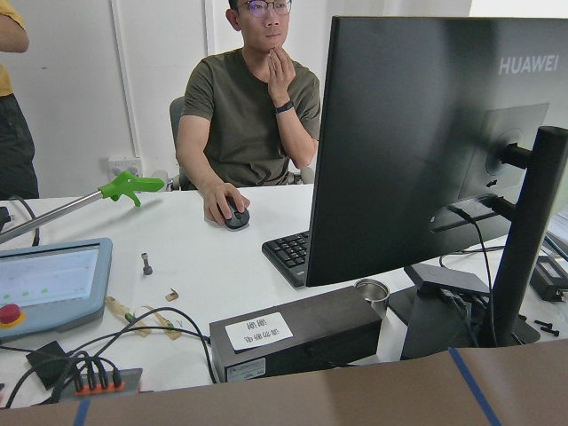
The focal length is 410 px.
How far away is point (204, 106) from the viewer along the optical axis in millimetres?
1249

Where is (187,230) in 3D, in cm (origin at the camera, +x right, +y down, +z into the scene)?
(-21.2, 4.1, 89.4)

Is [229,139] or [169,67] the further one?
[169,67]

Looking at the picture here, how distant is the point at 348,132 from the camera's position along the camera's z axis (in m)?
0.42

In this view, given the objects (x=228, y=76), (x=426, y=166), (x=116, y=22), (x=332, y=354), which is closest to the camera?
(x=426, y=166)

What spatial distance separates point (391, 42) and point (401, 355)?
1.307ft

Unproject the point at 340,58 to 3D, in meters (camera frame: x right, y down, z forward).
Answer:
(0.051, -0.141, 0.376)

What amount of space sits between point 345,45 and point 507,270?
37.5 centimetres

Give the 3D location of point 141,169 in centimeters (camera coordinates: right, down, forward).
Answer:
(-78.8, -22.9, 225.3)

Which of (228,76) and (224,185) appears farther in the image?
(228,76)

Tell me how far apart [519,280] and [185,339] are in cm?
47.8

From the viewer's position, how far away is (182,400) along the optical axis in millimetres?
413

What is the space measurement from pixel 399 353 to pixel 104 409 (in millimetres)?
402

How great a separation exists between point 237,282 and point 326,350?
0.24 metres

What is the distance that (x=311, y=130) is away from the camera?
1.39 m

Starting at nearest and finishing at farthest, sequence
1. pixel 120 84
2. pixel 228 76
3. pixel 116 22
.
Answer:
pixel 228 76, pixel 116 22, pixel 120 84

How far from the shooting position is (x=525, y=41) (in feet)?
1.51

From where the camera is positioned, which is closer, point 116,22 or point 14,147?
point 14,147

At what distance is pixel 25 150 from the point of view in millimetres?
1338

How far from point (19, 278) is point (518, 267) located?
30.48 inches

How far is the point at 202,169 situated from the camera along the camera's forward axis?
1.07m

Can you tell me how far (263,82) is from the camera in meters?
1.31

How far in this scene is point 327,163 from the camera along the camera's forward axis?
16.95 inches
